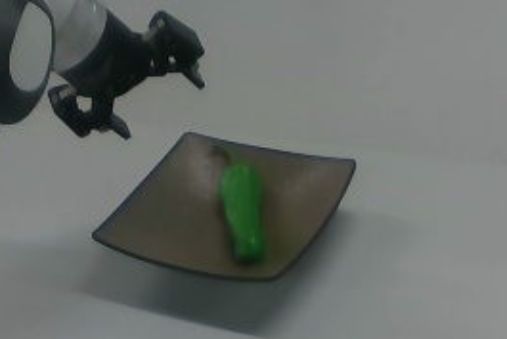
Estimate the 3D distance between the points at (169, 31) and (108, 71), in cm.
7.1
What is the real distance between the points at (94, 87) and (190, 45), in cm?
10.3
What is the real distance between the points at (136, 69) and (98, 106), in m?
0.061
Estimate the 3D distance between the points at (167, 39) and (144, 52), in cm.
2.5
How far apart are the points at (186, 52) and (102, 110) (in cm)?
9.8
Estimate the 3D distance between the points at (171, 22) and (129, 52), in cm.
5.7
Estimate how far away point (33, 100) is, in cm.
91.7
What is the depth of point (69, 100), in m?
1.106
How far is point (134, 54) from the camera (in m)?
1.075
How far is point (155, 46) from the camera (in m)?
1.109
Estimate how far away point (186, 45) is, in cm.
108.6
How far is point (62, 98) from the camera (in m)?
1.100
